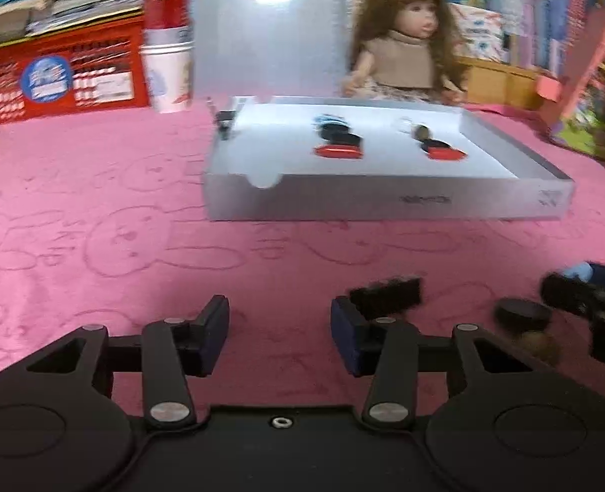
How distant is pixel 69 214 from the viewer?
244 millimetres

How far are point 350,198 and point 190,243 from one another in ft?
0.349

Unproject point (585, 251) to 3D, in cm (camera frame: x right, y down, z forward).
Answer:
(22.9, 1.0, 23.9)

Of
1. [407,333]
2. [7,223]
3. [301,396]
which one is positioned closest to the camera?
[407,333]

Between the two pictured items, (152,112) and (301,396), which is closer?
(301,396)

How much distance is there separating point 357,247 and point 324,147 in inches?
5.68

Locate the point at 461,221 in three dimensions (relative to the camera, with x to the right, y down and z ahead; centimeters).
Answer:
(11.9, -1.7, 26.0)

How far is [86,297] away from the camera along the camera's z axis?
0.177 metres

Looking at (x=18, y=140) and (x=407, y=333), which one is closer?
(x=407, y=333)

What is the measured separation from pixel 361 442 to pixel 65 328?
0.163 m

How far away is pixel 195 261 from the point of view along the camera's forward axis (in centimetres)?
21.1

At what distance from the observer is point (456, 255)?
228 mm

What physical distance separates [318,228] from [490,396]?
0.620ft

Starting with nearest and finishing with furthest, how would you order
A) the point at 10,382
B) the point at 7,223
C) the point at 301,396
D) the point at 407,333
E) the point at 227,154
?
the point at 10,382 < the point at 407,333 < the point at 301,396 < the point at 7,223 < the point at 227,154

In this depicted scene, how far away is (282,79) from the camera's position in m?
0.490

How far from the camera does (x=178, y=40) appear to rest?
425mm

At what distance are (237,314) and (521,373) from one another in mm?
137

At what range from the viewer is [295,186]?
235mm

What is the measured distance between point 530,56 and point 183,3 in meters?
0.655

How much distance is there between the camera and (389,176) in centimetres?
23.6

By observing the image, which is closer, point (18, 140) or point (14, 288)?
point (14, 288)

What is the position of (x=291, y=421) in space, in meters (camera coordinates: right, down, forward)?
(-0.002, 0.032, 0.062)

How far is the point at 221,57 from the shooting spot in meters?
0.472
